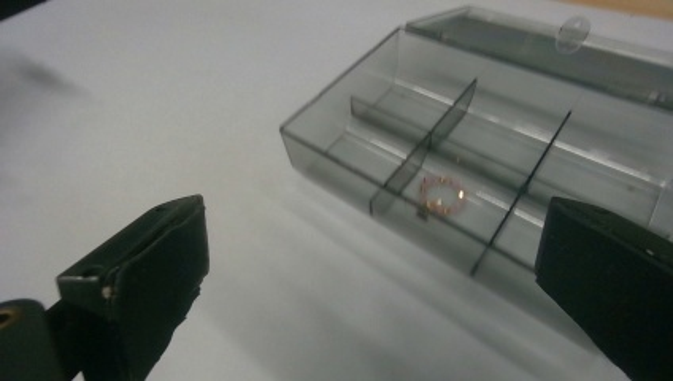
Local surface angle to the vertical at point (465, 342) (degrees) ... 90
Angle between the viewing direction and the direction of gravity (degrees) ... 36
